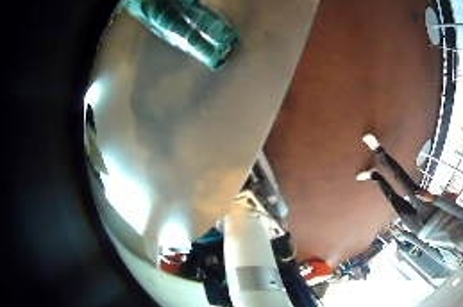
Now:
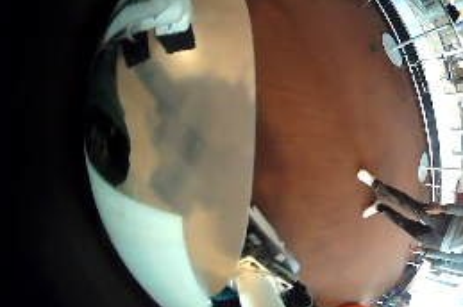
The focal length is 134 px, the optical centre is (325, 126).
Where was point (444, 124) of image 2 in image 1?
[457, 120]
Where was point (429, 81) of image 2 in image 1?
[460, 70]
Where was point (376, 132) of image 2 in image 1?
[393, 102]
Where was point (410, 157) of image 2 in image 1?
[415, 138]
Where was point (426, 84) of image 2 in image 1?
[455, 72]
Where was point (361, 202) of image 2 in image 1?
[359, 164]
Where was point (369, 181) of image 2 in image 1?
[373, 146]
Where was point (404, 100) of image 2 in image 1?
[429, 81]
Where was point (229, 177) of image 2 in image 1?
[267, 61]
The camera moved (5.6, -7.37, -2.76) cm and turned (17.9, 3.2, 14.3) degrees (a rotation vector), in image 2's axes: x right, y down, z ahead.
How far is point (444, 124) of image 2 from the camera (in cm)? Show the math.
In image 1: (457, 120)
Lens distortion: too large to triangulate
Depth by eye: about 203.2 cm
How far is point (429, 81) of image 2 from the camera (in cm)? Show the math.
In image 1: (460, 70)
Lens distortion: too large to triangulate
Depth by eye: about 201.7 cm
